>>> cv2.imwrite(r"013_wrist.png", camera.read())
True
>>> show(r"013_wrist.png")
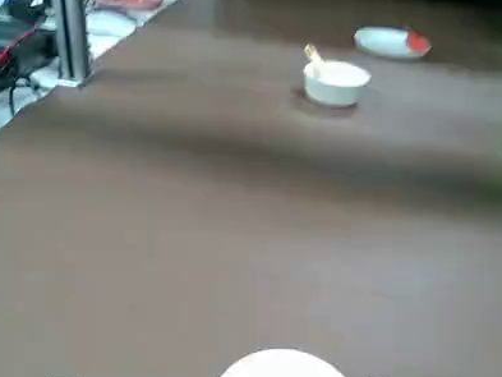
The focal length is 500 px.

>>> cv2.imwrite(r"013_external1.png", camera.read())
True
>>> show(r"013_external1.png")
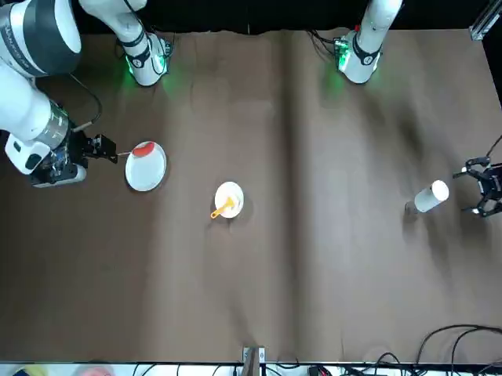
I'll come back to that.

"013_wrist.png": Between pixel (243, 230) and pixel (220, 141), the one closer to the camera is pixel (243, 230).
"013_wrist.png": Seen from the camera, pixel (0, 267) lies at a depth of 48 centimeters.
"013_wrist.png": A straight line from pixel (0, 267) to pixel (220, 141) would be 36 centimeters long.
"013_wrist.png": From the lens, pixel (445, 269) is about 54 centimeters away.
